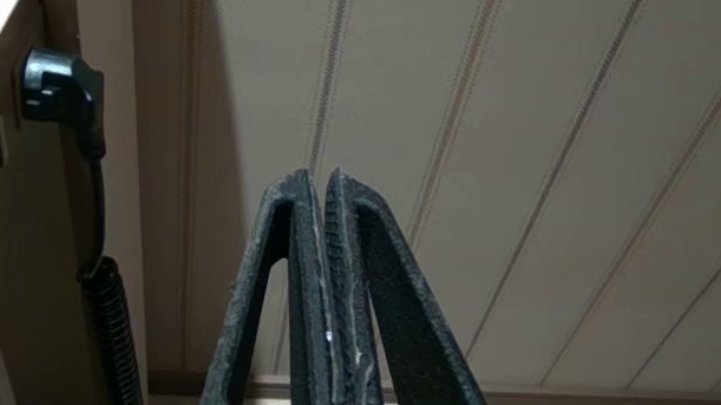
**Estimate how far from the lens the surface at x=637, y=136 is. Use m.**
0.780 m.

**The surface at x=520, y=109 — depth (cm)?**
73.9 cm.

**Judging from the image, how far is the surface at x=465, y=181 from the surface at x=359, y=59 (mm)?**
195 mm.

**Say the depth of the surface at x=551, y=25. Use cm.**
67.3 cm.

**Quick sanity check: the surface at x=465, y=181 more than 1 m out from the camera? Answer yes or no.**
No.

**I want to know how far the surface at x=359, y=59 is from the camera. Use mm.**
678 mm.

